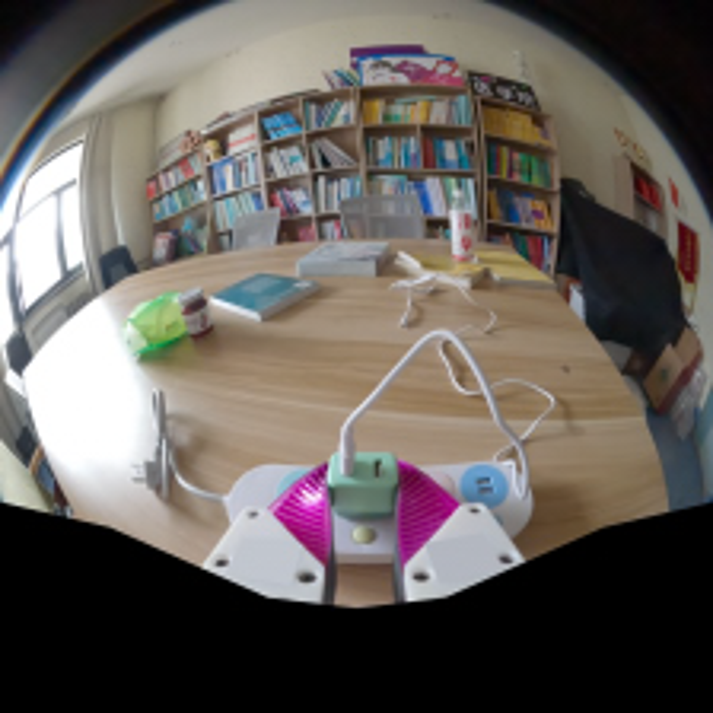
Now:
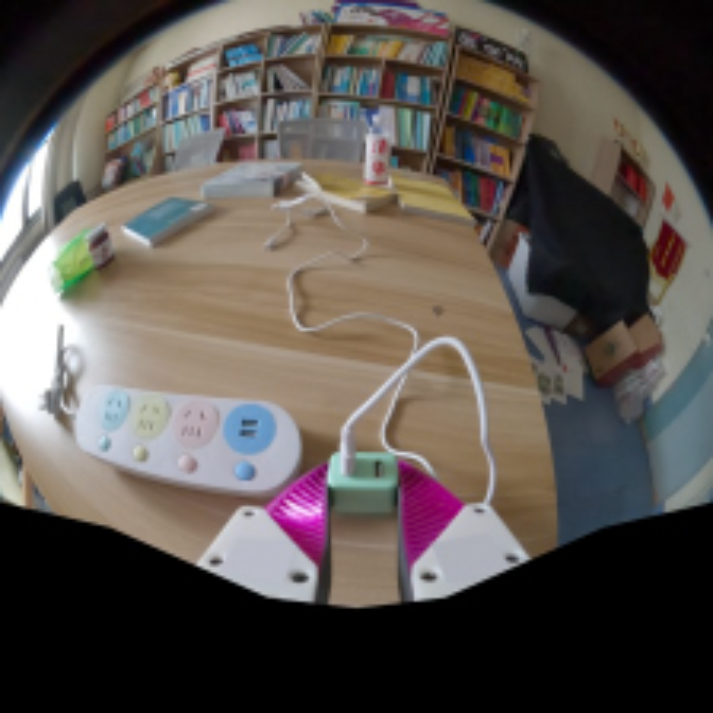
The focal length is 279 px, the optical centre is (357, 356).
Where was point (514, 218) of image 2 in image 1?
[563, 271]
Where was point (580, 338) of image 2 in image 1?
[638, 375]
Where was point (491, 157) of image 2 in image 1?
[533, 213]
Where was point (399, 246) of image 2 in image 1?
[513, 317]
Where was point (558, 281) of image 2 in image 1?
[613, 324]
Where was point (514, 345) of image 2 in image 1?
[619, 386]
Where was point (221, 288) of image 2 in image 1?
[373, 364]
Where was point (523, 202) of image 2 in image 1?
[568, 252]
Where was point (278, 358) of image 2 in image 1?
[464, 426]
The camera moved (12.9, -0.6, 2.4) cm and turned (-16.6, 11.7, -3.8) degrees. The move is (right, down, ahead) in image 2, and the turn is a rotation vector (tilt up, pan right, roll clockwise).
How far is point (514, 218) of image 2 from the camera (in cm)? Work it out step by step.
In image 1: (563, 271)
Lens distortion: too large to triangulate
Depth ≈ 156.1 cm
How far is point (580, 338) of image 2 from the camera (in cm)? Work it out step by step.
In image 1: (638, 375)
Lens distortion: too large to triangulate
Depth ≈ 146.5 cm
